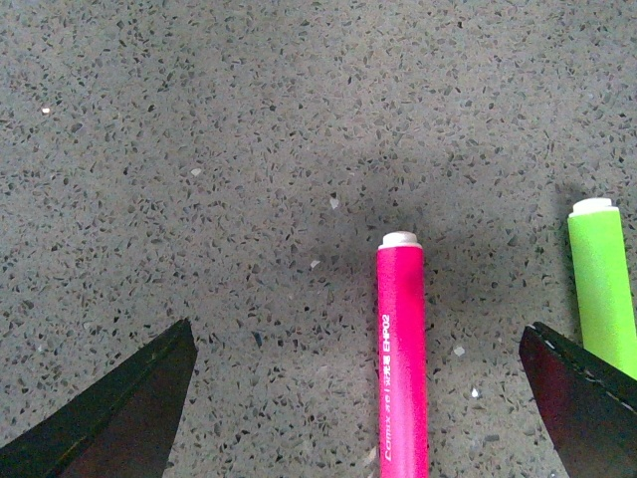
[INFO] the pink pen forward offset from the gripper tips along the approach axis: 1.3 cm
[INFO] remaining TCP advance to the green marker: 2.7 cm
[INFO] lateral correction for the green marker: Right
